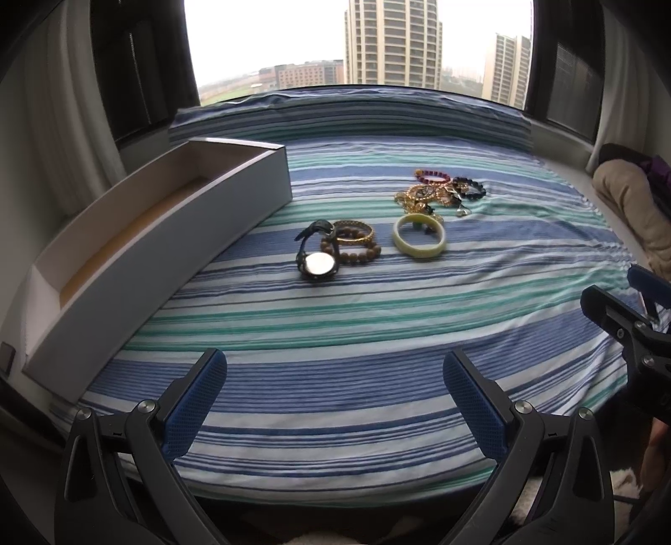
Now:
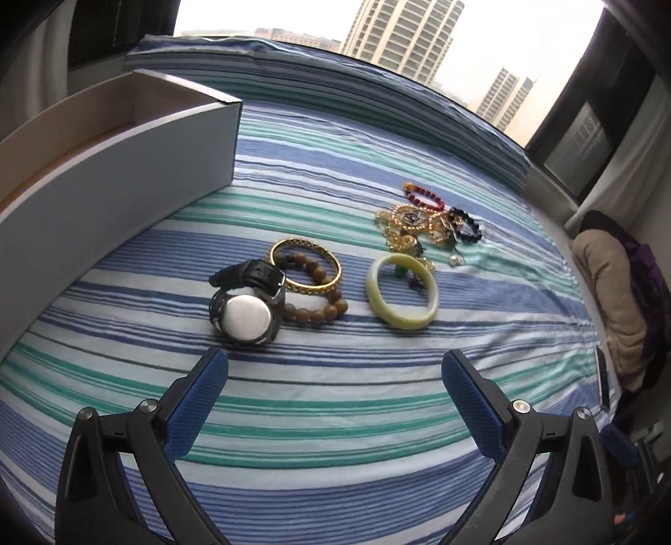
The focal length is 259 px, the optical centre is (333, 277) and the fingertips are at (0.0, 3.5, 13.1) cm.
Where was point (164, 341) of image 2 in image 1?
[270, 287]
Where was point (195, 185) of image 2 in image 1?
[267, 205]
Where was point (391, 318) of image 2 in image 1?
[412, 251]
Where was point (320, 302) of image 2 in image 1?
[362, 248]
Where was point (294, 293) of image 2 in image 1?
[345, 246]
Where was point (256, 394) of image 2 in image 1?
[330, 302]
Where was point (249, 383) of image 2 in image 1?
[325, 298]
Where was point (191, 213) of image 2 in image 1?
[270, 221]
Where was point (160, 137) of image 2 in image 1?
[233, 183]
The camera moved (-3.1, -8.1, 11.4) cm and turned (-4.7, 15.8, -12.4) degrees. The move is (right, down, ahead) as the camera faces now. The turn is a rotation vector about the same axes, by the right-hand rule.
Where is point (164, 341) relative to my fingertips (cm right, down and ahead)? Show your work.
In image 1: (270, 287)
Lens distortion: too large to triangulate
Estimated depth: about 14.8 cm
Right of the camera: about -11.7 cm
Down from the camera: about 4.5 cm
Offset = (right, down, depth) - fingertips = (-11.7, 4.5, 14.8) - (0.0, 3.5, 13.1) = (-11.7, 1.0, 1.7) cm
Is that point where the fingertips would close? no
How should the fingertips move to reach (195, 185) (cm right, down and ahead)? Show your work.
In image 1: (267, 205)
Lens distortion: too large to triangulate
Estimated depth: about 21.1 cm
Right of the camera: about -13.2 cm
Down from the camera: about -8.8 cm
Offset = (right, down, depth) - fingertips = (-13.2, -8.8, 21.1) - (0.0, 3.5, 13.1) = (-13.2, -12.3, 8.0) cm
Is that point where the fingertips would close? no
